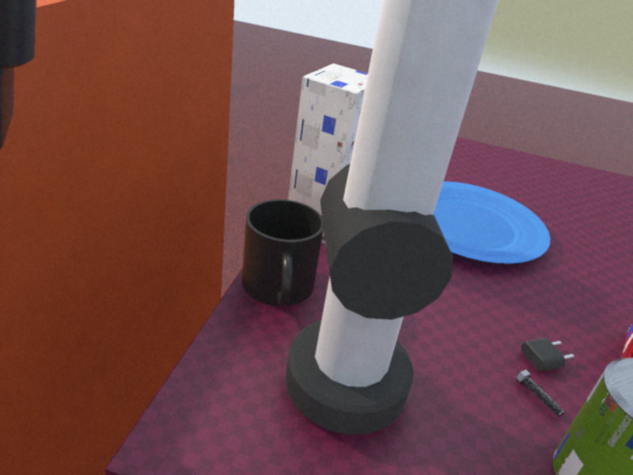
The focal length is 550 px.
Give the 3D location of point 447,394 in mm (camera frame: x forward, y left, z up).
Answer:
(507, -121, -145)

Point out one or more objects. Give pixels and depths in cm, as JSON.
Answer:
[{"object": "bolt", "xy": [539, 392], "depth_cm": 51.2}, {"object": "charger", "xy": [544, 354], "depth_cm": 54.7}, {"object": "plate", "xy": [489, 225], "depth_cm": 77.0}, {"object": "mug", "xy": [280, 252], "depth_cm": 53.8}]

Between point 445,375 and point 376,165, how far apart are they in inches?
10.45

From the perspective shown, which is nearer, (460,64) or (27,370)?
(460,64)

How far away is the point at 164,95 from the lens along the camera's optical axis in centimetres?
86.8

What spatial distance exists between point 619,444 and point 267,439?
0.259 m

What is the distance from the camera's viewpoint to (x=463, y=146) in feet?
3.301

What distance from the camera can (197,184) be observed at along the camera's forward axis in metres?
1.091

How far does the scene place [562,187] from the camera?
0.917 m

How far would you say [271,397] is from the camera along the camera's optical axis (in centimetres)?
47.7

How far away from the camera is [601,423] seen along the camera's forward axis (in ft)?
1.293

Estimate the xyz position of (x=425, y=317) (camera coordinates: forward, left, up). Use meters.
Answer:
(0.594, -0.118, -0.086)

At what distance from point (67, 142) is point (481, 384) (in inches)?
21.45

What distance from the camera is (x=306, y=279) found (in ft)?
1.879

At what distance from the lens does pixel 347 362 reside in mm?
441

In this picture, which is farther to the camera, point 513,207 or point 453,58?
point 513,207

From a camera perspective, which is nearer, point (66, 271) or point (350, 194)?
point (350, 194)

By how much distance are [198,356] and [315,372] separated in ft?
0.382
